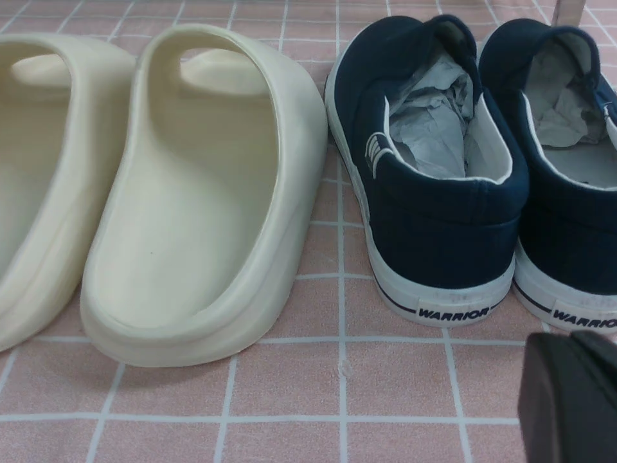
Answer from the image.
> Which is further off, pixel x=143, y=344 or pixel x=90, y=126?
Pixel x=90, y=126.
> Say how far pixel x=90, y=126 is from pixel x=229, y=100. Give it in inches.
About 3.9in.
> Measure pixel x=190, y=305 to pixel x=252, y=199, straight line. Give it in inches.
About 3.0in.
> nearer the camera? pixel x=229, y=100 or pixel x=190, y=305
Pixel x=190, y=305.
